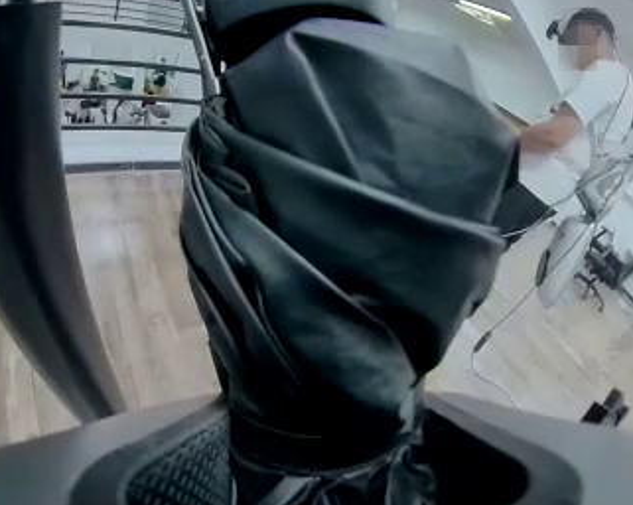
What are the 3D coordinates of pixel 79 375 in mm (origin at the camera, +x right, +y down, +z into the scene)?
(-148, 78, 151)

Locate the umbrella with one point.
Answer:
(322, 231)

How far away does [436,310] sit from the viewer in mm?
78

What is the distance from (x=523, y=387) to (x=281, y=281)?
2.00 m

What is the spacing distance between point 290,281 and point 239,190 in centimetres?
2.8

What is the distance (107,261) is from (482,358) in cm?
195.0

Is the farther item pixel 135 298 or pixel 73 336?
pixel 135 298

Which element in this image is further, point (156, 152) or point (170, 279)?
point (156, 152)

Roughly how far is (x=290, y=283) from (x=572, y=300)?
3.65 metres

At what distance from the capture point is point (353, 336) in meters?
0.08

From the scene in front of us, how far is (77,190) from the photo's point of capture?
4.195ft

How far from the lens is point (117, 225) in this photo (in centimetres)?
122.6

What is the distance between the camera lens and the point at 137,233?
124.0 cm

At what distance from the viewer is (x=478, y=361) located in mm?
1500

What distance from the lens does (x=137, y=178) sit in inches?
59.10

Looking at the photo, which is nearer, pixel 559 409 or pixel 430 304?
pixel 430 304

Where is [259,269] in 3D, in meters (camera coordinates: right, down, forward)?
(-0.015, 0.004, 0.077)

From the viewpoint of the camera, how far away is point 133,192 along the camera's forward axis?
1417 millimetres
